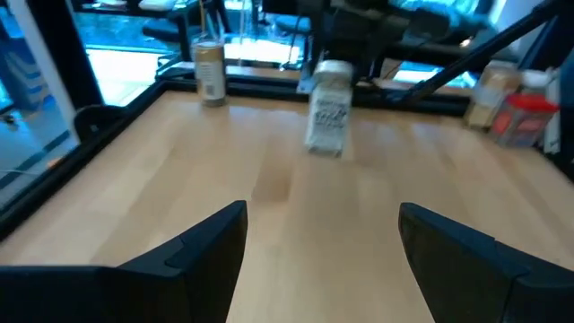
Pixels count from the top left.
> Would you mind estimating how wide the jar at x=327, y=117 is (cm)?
about 4.3 centimetres
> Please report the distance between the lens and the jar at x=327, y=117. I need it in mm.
about 313 millimetres
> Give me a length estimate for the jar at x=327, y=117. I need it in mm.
about 100 millimetres
